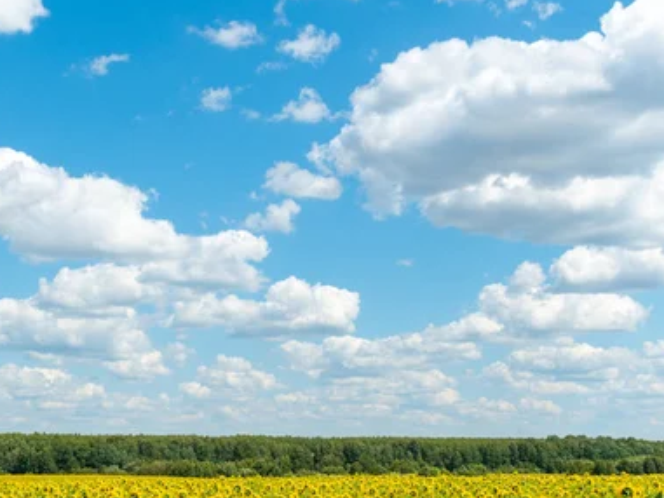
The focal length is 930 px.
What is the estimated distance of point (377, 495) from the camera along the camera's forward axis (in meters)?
24.4

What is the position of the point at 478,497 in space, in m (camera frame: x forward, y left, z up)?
(22.04, -3.46, -5.88)

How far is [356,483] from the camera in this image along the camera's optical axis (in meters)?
29.1

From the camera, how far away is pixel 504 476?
37416mm

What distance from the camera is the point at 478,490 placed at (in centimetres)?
2585

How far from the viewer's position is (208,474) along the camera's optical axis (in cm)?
5900

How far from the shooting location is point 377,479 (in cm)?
3235

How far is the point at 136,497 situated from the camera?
16.9 m

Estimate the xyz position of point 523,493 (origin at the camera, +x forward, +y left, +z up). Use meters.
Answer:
(25.25, -5.17, -6.63)

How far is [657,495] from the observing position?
1783cm

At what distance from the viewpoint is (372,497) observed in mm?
23950
